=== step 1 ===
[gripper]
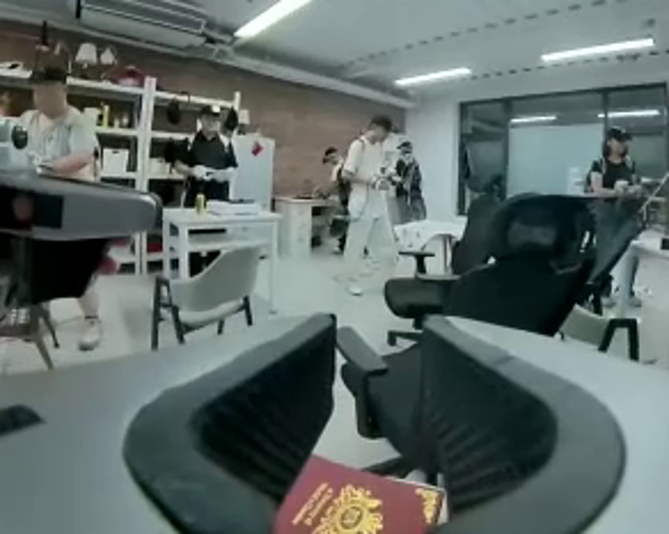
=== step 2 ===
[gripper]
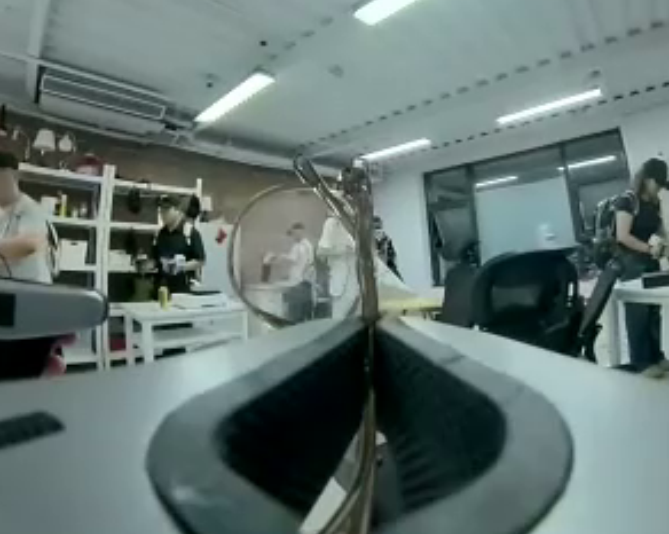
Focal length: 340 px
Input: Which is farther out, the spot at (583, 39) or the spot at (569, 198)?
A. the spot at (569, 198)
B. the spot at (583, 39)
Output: A. the spot at (569, 198)
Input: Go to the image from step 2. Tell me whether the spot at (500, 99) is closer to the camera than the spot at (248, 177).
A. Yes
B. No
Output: A. Yes
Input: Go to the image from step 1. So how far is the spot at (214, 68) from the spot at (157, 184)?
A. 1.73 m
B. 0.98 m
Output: A. 1.73 m
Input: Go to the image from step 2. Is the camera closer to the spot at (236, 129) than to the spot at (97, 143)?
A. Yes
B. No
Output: B. No
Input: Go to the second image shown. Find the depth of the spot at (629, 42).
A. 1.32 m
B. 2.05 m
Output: B. 2.05 m
